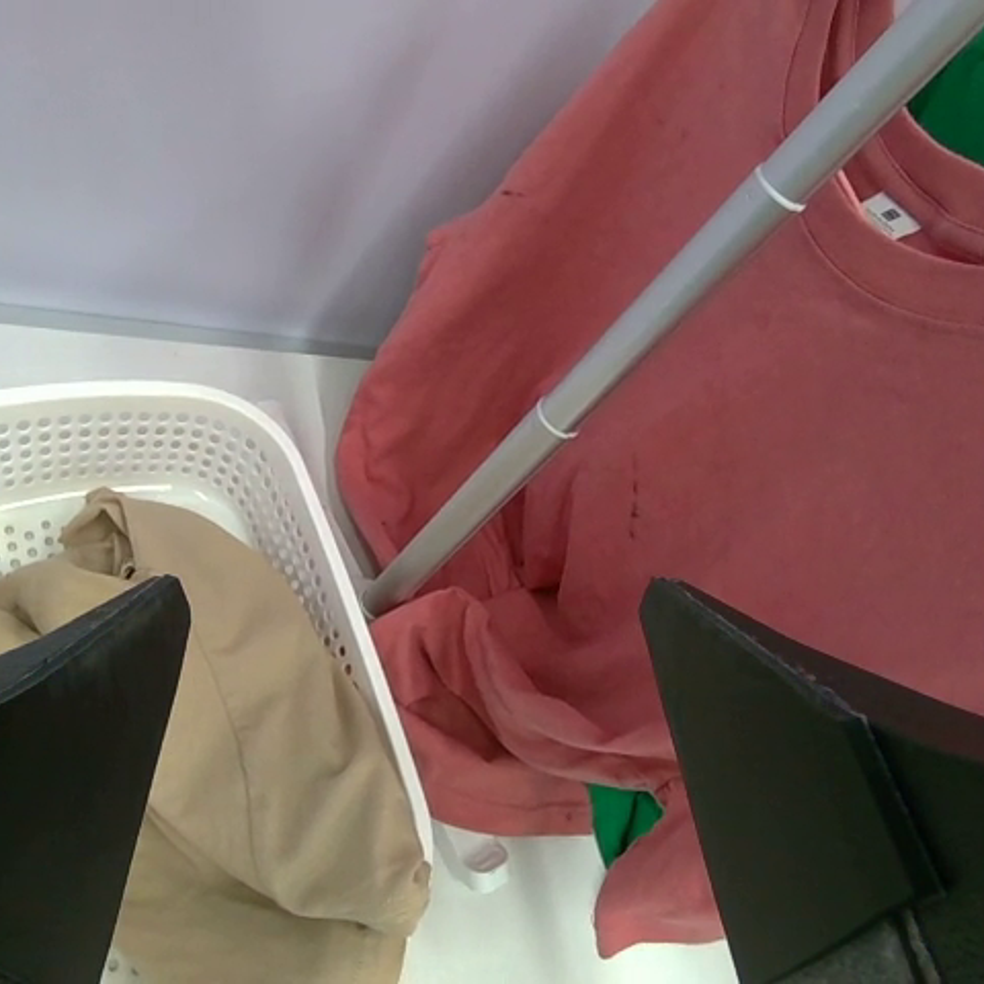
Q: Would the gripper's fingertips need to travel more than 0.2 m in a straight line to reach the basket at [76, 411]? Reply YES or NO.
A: YES
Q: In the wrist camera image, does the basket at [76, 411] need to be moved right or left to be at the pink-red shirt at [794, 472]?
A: right
